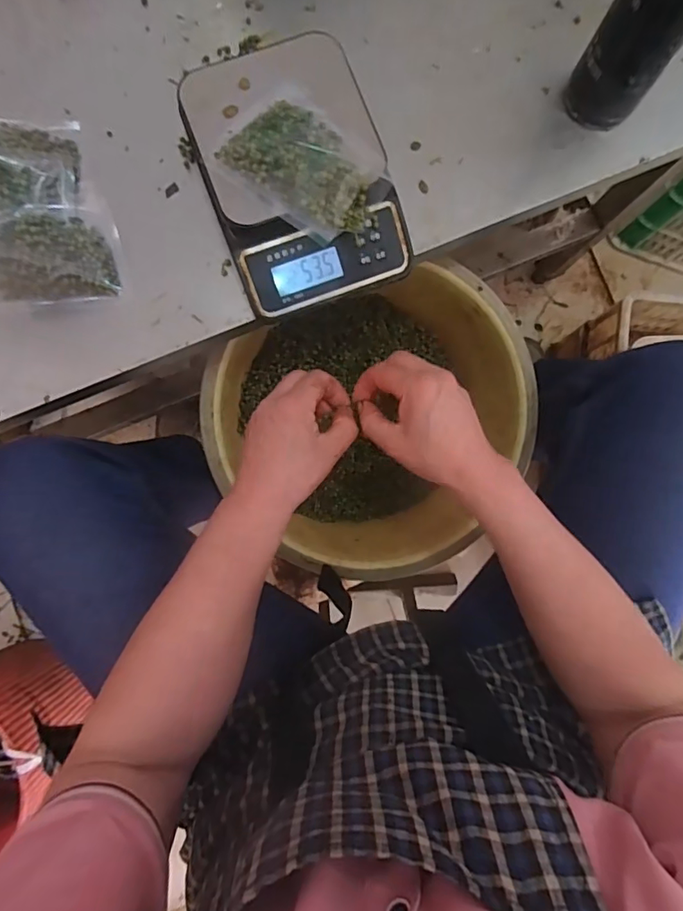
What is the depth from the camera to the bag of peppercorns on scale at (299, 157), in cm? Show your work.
Edges: (236, 123), (368, 223)
Physical size across the line of sight ~ 13.4 cm
Size in the image = sqrt((368 - 236)**2 + (223 - 123)**2) = 166 px
Focal length ~ 500 px
Depth = focal length * physical size / size in the image = 500 * 13.4 / 166 = 40.4 cm
